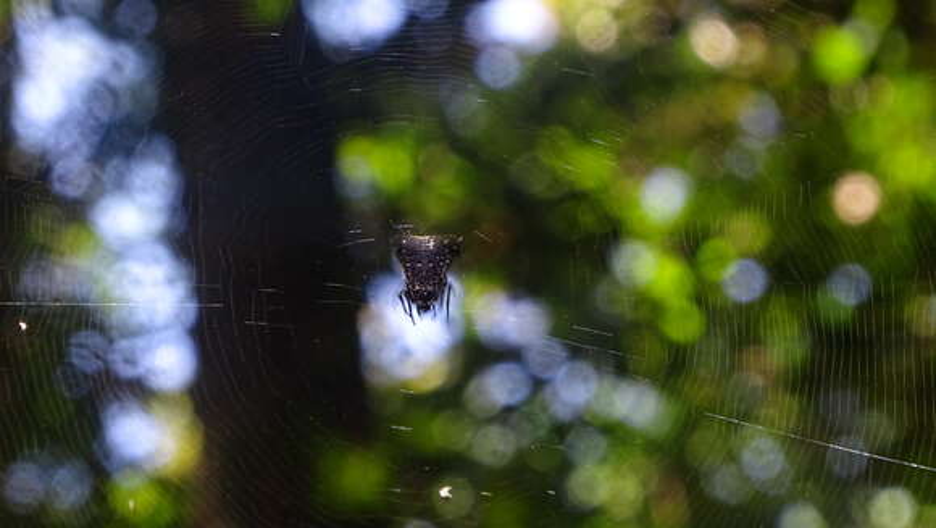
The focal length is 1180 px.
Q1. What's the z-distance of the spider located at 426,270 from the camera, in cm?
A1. I'd estimate 16 cm.

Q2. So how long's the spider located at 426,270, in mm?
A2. Around 12 mm long.

